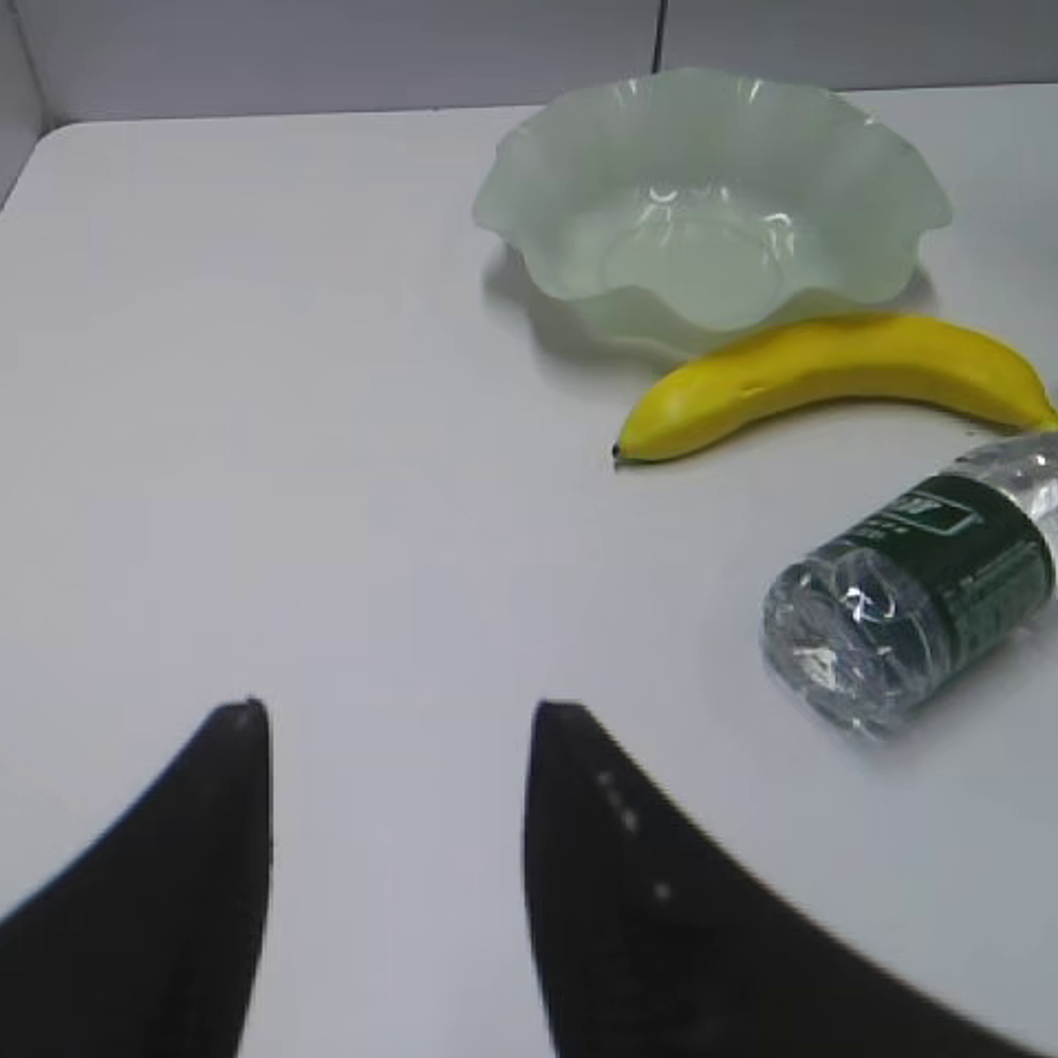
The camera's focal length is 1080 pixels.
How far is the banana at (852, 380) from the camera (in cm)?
44.2
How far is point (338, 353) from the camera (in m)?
0.540
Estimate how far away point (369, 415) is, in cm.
50.8
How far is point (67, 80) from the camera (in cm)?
69.8
